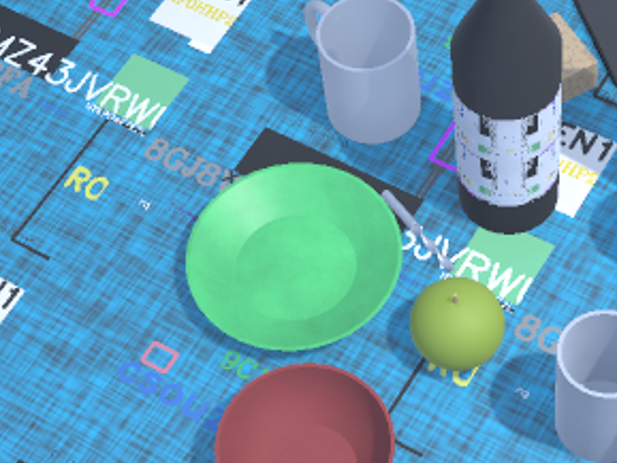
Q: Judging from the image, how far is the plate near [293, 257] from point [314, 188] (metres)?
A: 0.06 m.
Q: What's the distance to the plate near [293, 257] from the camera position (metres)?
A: 1.39 m.
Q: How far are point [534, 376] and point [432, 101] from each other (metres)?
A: 0.26 m.
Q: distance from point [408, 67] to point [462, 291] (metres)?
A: 0.19 m.
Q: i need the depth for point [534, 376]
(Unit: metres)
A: 1.32 m.
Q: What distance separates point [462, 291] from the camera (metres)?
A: 1.29 m.
